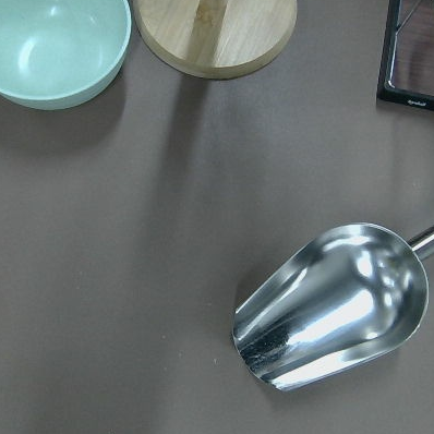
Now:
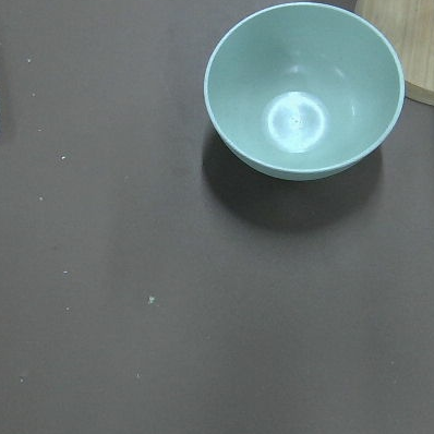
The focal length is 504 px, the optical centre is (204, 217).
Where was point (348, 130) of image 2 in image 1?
[94, 76]
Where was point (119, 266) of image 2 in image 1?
out of view
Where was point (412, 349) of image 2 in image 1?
[101, 266]
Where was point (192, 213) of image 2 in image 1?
out of view
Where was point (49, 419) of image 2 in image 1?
out of view
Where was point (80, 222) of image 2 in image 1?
out of view
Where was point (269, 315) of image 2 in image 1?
out of view
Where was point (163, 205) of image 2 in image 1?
out of view
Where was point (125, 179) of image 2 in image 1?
out of view
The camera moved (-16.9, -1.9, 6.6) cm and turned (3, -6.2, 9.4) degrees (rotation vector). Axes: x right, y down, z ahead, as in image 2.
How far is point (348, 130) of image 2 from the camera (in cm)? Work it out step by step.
In image 1: (94, 76)
Lens distortion: small
Corrected for the turn = (94, 76) rotated by (-3, 6.2, -9.4) degrees = (132, 121)
Disparity in x = 132 − 348 = -216 px
Pixels from centre = 132 − 204 = -72 px
Depth = (focal length × move right − pixels from centre × move ahead) / disparity = (504 × (-16.9) − (-72) × 6.6) / (-216) = (-8517.6 − (-475.2)) / (-216) = -8042.4 / (-216) = 37.2 cm
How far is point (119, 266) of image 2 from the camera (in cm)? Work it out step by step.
In image 1: out of view, so can't triangulate
Depth by eye ≈ 37.5 cm
